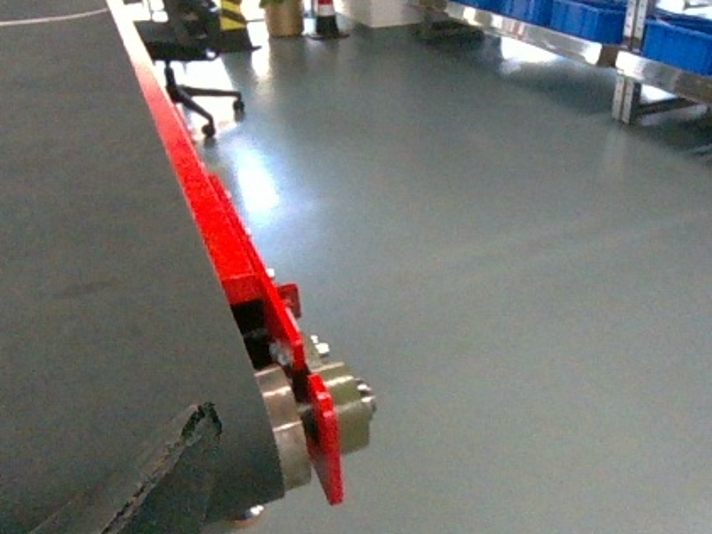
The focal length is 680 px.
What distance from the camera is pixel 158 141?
853 millimetres

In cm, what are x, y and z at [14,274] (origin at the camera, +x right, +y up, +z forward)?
(-27.7, -0.6, 58.3)

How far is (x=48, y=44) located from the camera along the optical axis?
1.297 meters

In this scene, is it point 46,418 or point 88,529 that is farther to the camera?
point 46,418

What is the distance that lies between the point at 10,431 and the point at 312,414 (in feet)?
0.589

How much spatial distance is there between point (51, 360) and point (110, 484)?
0.439 meters

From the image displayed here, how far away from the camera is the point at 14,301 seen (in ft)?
1.790

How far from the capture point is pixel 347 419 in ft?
1.488

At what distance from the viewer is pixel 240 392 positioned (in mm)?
446

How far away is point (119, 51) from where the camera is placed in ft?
4.053

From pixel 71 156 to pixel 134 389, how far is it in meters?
0.458

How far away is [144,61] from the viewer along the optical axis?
1.175 m

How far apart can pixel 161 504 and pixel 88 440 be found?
368mm

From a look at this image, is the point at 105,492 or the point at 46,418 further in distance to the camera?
the point at 46,418

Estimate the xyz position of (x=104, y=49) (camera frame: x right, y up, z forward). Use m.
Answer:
(-0.443, 0.386, 1.250)

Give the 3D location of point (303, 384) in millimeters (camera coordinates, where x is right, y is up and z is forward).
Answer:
(-36, -83, 483)

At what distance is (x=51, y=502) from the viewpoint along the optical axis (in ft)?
1.295

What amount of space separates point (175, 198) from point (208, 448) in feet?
2.059

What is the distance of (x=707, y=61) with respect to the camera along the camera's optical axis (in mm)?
2484

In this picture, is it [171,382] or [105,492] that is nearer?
[105,492]

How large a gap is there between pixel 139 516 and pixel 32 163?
81.5cm
